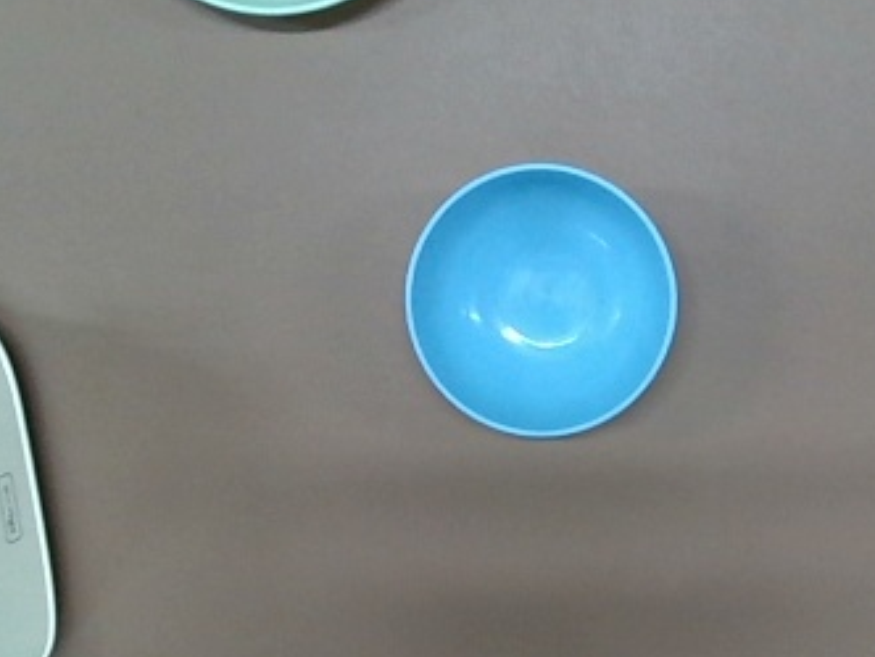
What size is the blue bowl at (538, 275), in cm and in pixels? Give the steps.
Actual size ≈ 13.6 cm
Opposite edges: (541, 164), (541, 436)
Apparent size = 436 - 164 = 272 px
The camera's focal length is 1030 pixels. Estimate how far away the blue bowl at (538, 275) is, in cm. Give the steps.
Distance = focal length · actual size / apparent size = 1030 · 13.6 / 272 = 51.5 cm
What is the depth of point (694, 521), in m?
0.579
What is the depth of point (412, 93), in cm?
53.5
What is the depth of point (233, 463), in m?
0.581
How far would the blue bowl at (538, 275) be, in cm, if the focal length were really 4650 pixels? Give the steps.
Distance = focal length · actual size / apparent size = 4650 · 13.6 / 272 = 232.5 cm
